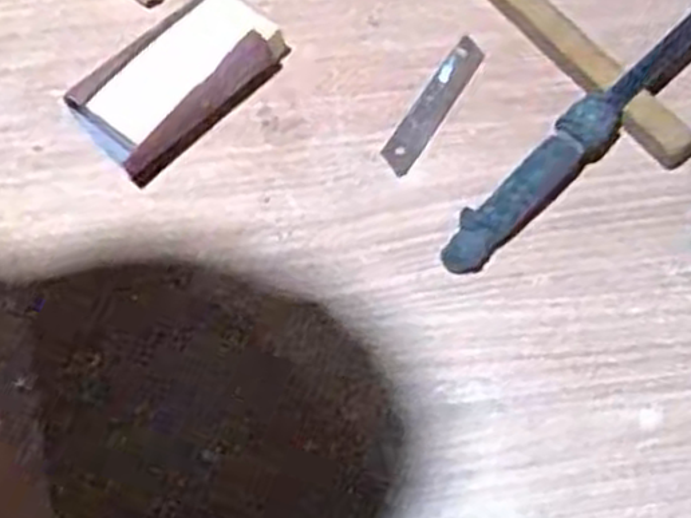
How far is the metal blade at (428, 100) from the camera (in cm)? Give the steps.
Edge pixels: (475, 43), (391, 167)
Real size ≈ 7.9 cm
Size in pixels = √((475 - 391)² + (167 - 43)²) = 150 px
Focal length ≈ 980 px
Distance = focal length × real size / size in pixels = 980 × 7.9 / 150 = 51.6 cm
